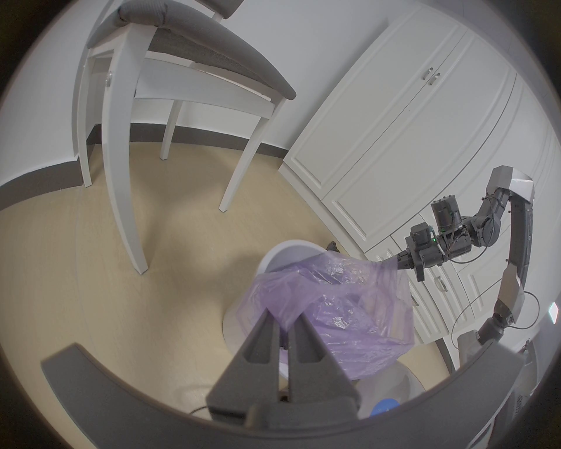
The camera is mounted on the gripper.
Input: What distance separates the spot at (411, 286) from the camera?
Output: Maybe 63 centimetres.
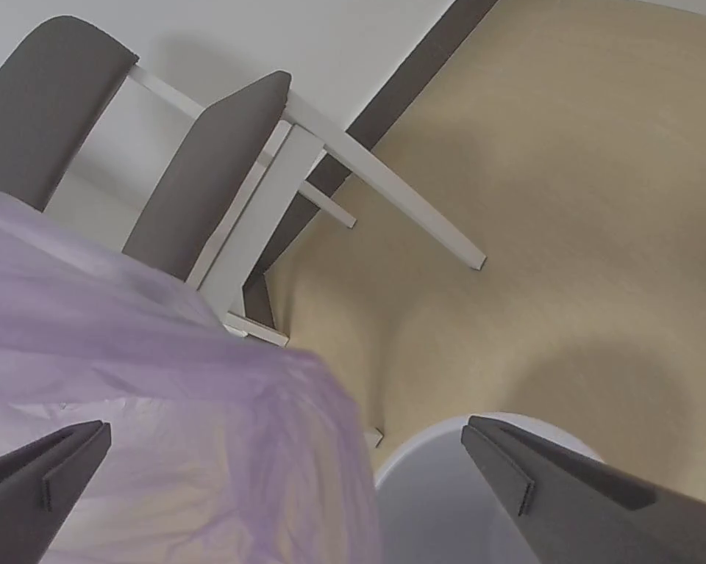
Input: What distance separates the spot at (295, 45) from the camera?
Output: Maybe 75 centimetres.
